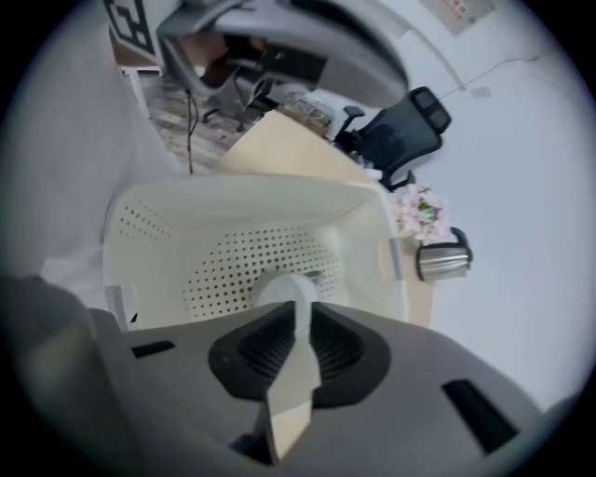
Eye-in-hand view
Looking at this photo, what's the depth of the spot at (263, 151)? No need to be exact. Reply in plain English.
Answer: 272 millimetres from the camera.
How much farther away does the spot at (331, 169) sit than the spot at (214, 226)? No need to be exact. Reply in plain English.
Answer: by 123 millimetres
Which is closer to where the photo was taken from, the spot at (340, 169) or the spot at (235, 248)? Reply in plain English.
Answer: The spot at (235, 248) is nearer.
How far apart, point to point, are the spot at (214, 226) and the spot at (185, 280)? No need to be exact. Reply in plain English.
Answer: Close to 98 millimetres.
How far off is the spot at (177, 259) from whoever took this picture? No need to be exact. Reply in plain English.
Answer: About 178 millimetres from the camera.
